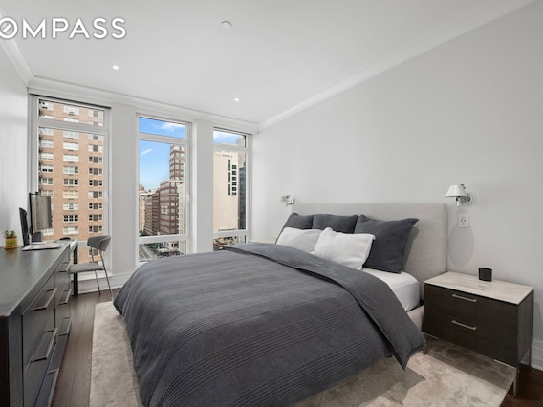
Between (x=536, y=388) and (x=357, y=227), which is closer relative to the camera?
(x=536, y=388)

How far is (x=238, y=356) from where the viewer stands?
124 centimetres

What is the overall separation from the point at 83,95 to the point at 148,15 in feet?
6.88

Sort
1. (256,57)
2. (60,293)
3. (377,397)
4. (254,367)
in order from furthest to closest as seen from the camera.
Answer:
1. (256,57)
2. (60,293)
3. (377,397)
4. (254,367)

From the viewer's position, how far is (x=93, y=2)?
6.83ft

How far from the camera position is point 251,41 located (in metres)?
2.62

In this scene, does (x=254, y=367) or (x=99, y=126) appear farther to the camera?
(x=99, y=126)

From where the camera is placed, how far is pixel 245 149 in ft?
18.0

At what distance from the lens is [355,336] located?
5.27 ft

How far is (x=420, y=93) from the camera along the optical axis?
9.04ft

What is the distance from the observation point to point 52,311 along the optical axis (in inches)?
65.1

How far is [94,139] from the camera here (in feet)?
12.8

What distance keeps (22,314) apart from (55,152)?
11.4ft

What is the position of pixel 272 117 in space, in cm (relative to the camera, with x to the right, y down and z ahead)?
(2, -159, 487)

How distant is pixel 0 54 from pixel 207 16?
2029mm

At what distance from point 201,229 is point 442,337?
146 inches

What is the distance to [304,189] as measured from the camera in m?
4.20

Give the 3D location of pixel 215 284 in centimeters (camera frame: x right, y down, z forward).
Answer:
(-41, 58, 187)

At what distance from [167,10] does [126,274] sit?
3.47 metres

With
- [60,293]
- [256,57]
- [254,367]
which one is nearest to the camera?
[254,367]

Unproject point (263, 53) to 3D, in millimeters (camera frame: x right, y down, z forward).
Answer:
(-94, -1628, 2829)

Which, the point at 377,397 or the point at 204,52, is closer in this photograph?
the point at 377,397

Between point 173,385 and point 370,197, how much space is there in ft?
9.10
